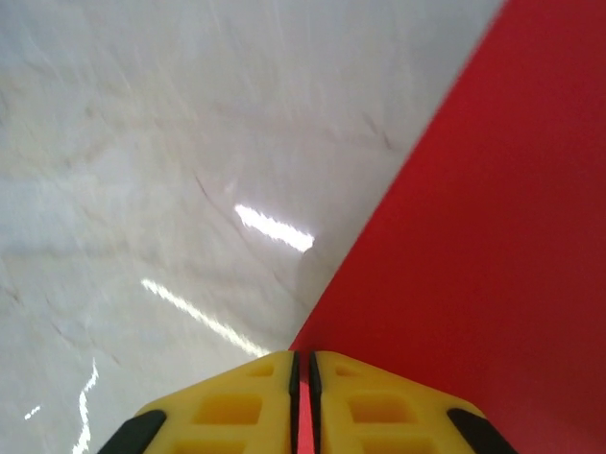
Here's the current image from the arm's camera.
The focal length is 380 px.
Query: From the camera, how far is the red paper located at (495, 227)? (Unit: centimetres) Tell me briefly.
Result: Somewhere near 6.6 centimeters.
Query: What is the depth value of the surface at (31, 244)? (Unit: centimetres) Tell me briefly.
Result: Close to 12.4 centimeters.
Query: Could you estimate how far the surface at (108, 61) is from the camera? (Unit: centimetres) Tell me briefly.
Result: 8.8 centimeters from the camera.
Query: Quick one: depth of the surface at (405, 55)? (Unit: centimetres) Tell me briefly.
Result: It's roughly 6.3 centimeters from the lens.
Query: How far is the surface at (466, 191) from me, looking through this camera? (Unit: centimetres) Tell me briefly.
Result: That's 6.6 centimeters.
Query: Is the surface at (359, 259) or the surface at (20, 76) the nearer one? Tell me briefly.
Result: That's the surface at (359, 259).
